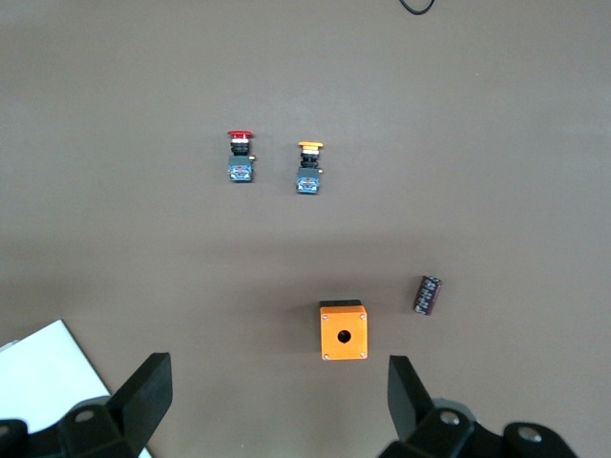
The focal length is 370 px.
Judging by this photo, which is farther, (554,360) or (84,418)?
(554,360)

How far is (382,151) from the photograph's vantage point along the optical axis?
605 millimetres

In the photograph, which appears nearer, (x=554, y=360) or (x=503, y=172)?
(x=503, y=172)

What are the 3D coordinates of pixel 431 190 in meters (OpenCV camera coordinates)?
(0.207, -0.067, 0.616)

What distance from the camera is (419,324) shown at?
0.652 meters

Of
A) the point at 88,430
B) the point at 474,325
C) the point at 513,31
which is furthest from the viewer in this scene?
the point at 474,325

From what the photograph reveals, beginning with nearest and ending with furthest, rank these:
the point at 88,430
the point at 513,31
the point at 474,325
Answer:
1. the point at 88,430
2. the point at 513,31
3. the point at 474,325

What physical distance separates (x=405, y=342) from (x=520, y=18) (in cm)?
56.3

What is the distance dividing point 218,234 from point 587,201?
0.629 m

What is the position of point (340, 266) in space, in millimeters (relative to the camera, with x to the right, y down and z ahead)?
(55, 62, 634)

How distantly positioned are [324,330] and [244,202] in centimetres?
24.5

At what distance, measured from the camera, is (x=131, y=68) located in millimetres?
579

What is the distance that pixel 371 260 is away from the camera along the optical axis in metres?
0.633

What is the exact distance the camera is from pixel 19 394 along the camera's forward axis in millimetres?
535

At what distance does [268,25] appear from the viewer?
572 mm

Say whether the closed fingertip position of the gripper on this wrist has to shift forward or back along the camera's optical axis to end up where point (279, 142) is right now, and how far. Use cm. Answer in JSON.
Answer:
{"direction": "forward", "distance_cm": 43.6}

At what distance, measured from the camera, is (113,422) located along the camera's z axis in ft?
0.360

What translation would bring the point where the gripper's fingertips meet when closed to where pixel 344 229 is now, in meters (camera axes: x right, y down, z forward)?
(0.072, -0.061, 0.460)

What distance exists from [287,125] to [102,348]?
1.662 ft

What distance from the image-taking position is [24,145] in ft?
1.949

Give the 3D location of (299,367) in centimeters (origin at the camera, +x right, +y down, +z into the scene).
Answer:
(-1.6, 24.6, 66.1)

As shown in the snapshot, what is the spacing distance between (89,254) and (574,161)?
2.729ft

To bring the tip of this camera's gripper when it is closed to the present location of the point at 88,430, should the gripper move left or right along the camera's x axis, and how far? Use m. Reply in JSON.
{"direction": "left", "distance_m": 0.050}

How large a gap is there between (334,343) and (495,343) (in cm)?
30.4

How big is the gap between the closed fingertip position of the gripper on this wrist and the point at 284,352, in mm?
518

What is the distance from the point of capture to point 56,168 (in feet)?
1.970

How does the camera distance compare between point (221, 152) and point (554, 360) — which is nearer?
point (221, 152)
